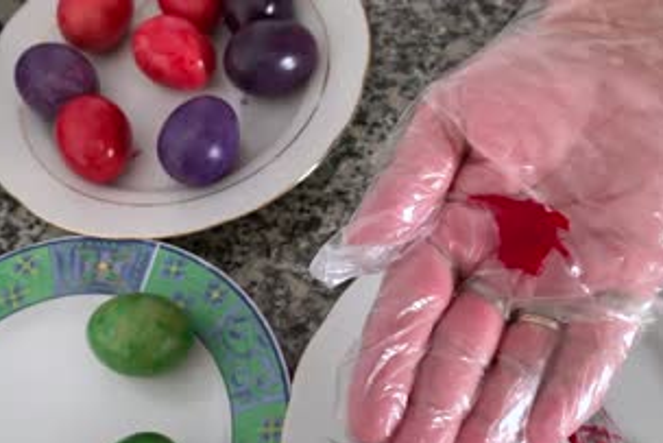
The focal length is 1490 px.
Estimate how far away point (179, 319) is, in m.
0.745
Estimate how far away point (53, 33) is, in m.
0.870
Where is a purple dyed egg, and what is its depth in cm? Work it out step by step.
Location: (271, 57)
Edge pixels: (225, 64), (315, 51)
Size in the image = sqrt((315 - 225)^2 + (64 - 51)^2) = 91 px
Real size: about 4.9 cm
Distance from the camera = focal length * real size / size in the image = 1490 * 4.9 / 91 = 80.2 cm
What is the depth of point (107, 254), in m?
0.789
